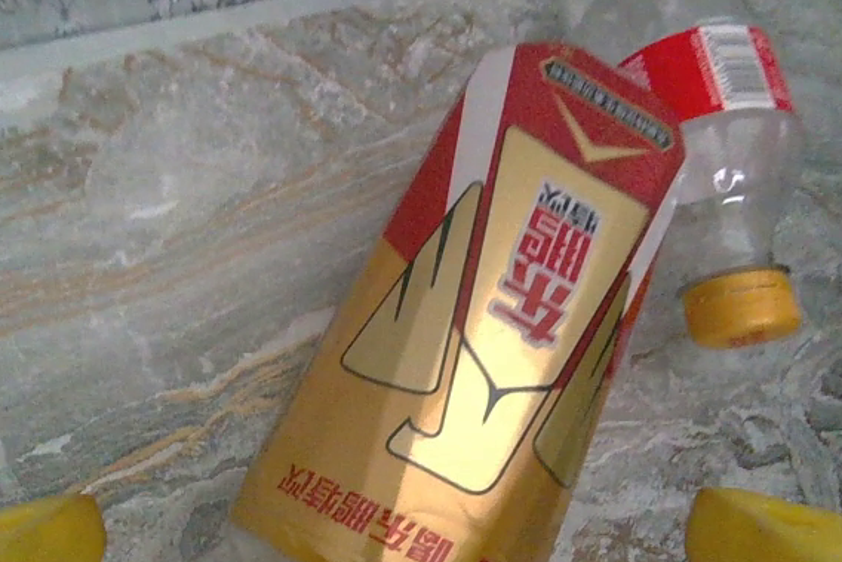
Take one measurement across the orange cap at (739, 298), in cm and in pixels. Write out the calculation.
Actual size ≈ 2.3 cm
Opposite edges: (734, 271), (749, 344)
Size in pixels = √((749 − 734)² + (344 − 271)²) = 75 px
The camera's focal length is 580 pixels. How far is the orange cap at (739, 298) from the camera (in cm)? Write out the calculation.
Depth = focal length × actual size / size in pixels = 580 × 2.3 / 75 = 17.8 cm
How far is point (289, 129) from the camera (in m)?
0.195
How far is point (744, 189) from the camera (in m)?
0.176
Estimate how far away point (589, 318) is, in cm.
12.1
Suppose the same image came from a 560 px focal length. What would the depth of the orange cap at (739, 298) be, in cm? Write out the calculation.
Depth = focal length × actual size / size in pixels = 560 × 2.3 / 75 = 17.2 cm
